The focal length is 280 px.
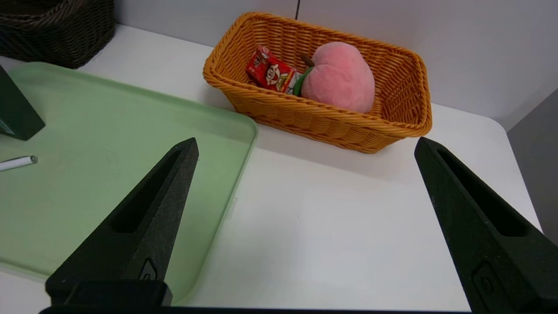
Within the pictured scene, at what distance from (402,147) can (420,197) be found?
8.8 centimetres

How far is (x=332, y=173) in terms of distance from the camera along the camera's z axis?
15.11 inches

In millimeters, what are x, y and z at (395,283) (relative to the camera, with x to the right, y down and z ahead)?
(123, 134, 304)

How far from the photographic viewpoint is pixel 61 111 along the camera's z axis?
15.31 inches

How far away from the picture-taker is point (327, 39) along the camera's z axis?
0.452 metres

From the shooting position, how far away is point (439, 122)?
1.576ft

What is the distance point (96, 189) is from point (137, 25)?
1.179 ft

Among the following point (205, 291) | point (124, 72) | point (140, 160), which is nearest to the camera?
point (205, 291)

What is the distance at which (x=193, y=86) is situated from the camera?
457 millimetres

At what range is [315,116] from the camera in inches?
13.73

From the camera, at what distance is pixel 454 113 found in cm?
50.1

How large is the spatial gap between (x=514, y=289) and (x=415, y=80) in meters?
0.401

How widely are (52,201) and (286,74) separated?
0.325 meters

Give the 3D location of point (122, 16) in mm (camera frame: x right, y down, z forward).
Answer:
(-298, -268, 526)

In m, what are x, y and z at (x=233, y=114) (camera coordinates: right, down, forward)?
(-0.069, -0.065, 0.411)

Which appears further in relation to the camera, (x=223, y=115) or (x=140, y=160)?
(x=223, y=115)

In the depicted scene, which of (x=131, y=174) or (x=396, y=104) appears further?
(x=396, y=104)

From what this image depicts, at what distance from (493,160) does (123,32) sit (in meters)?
0.677

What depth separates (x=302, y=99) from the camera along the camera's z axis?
0.334 meters

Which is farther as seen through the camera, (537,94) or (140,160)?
(537,94)

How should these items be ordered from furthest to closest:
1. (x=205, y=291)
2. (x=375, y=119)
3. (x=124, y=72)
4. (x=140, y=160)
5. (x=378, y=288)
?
1. (x=124, y=72)
2. (x=140, y=160)
3. (x=375, y=119)
4. (x=378, y=288)
5. (x=205, y=291)

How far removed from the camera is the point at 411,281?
30.7cm

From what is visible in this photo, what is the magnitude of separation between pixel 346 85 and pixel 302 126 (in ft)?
0.257
